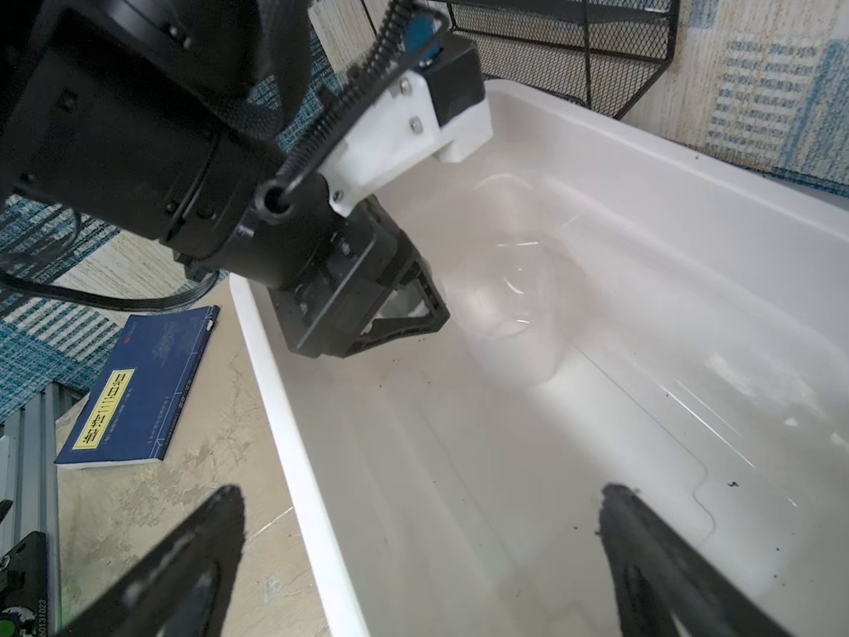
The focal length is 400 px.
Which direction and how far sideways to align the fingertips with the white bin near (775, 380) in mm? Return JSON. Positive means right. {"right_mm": 188}
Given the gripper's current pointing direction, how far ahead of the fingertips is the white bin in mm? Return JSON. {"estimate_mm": 104}
